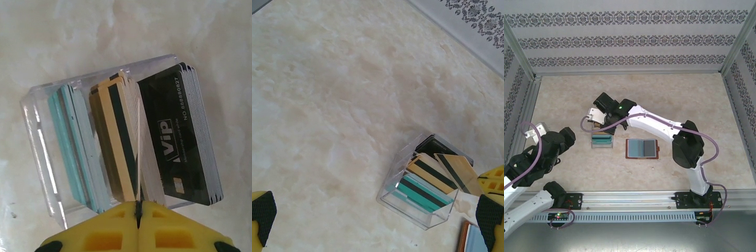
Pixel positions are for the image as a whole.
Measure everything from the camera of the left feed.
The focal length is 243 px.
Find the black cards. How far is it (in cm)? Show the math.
Position in the image: (183, 133)
Edges: (165, 69), (196, 203)
Size in the image = sqrt((196 - 165)^2 + (203 - 69)^2) = 138 px
Actual size ≈ 8.9 cm
Distance = focal length * actual size / size in the image = 243 * 8.9 / 138 = 15.7 cm
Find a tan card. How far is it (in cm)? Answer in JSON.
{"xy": [143, 152], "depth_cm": 15.2}
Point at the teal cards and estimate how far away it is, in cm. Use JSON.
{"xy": [73, 152], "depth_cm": 16.9}
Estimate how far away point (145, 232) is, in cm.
6.8
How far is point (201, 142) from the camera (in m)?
0.15
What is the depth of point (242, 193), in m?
0.24
